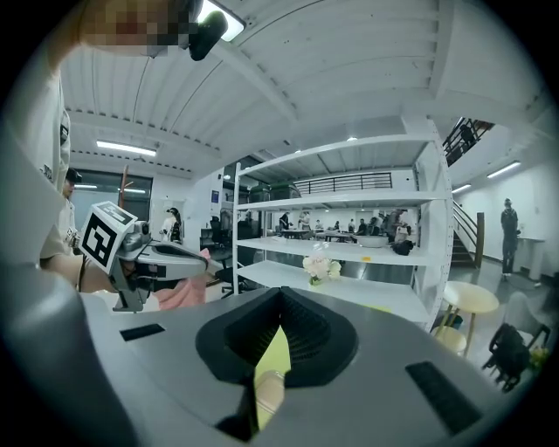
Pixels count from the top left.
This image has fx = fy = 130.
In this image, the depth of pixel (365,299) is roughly 91.3cm.
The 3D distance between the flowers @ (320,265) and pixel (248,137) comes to 269.6cm.
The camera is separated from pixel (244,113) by 165.2cm.
